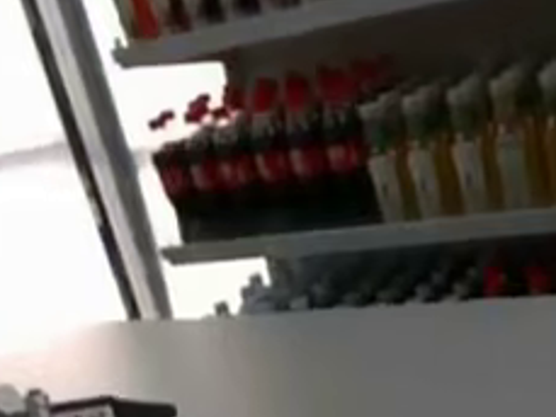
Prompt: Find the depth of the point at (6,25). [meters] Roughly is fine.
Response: about 2.52 meters

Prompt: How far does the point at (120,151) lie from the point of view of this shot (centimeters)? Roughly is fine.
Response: about 243 centimeters

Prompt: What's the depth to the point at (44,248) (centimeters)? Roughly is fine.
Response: about 273 centimeters

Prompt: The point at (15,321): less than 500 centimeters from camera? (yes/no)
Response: yes

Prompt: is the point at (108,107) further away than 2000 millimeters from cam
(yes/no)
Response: yes

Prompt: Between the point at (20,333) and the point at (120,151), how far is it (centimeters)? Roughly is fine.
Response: about 86 centimeters

